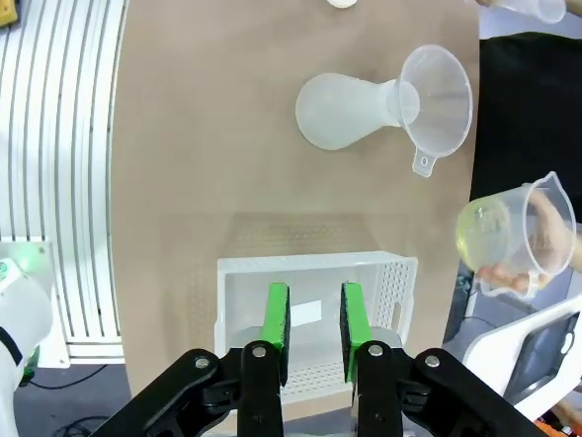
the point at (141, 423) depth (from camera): 7 cm
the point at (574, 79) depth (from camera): 41 cm
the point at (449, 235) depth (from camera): 61 cm
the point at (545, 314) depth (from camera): 85 cm
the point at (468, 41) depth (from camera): 55 cm
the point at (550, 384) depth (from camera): 99 cm
